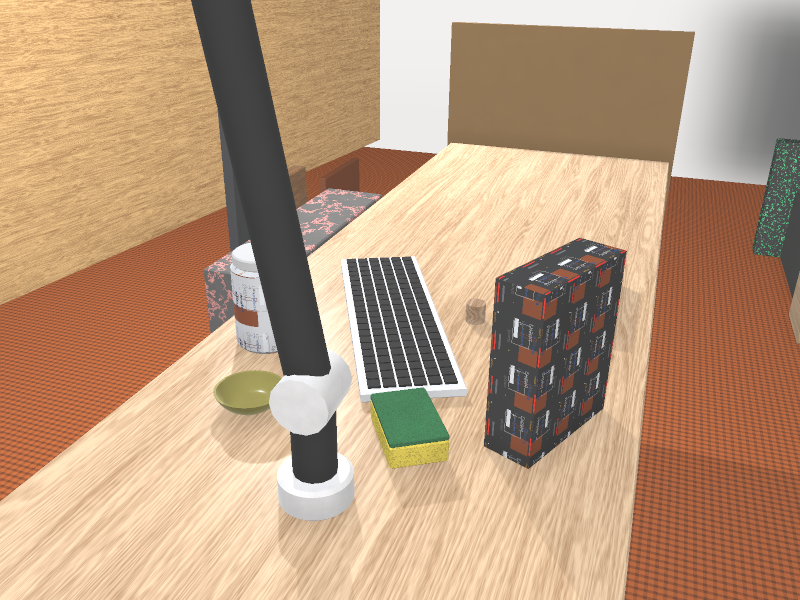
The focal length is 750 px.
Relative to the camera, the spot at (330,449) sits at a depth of 71cm.
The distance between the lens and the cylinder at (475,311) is 109cm.
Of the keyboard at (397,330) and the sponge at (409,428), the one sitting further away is the keyboard.
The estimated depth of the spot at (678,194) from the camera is 473cm.
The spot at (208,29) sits 56cm from the camera.
